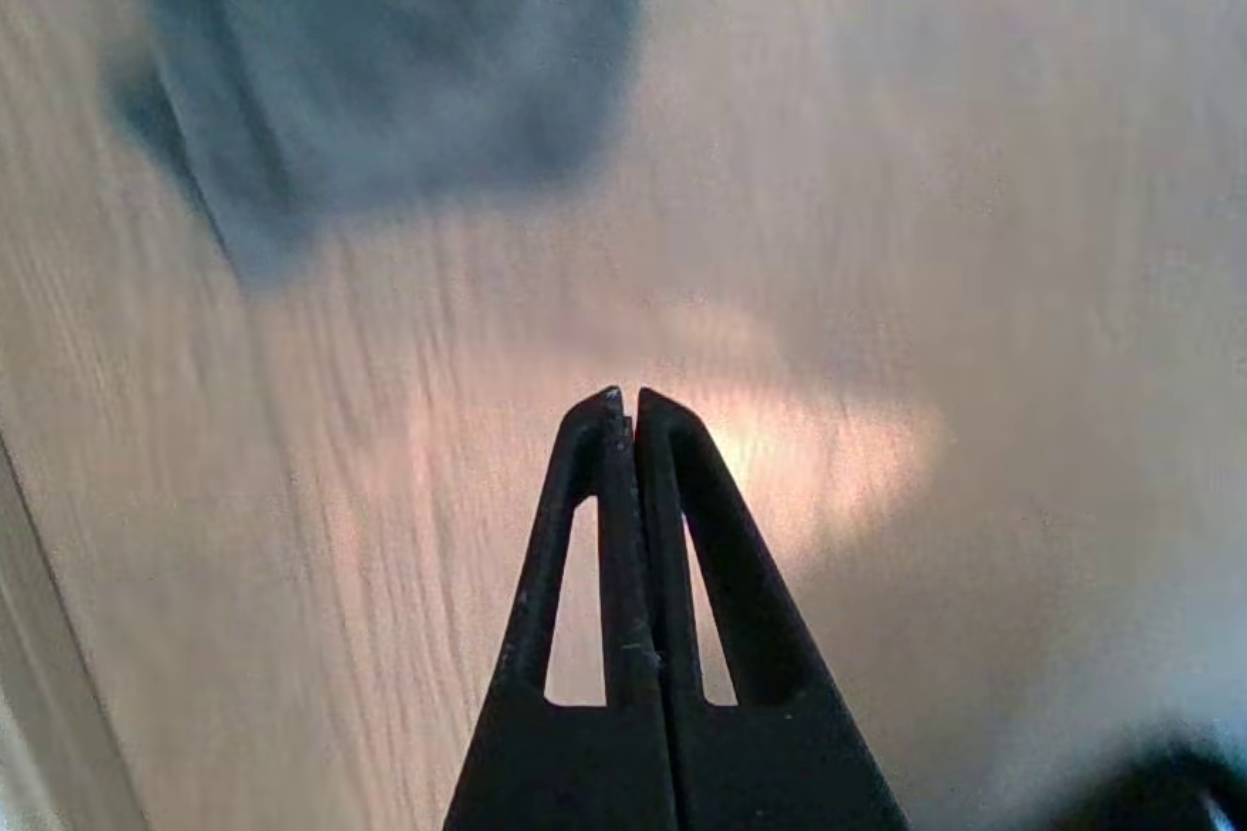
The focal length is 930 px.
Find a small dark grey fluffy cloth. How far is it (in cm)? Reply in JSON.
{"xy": [388, 75], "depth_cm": 31.9}
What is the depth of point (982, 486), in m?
0.42
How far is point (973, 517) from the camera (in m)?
0.43
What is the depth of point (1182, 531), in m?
0.43
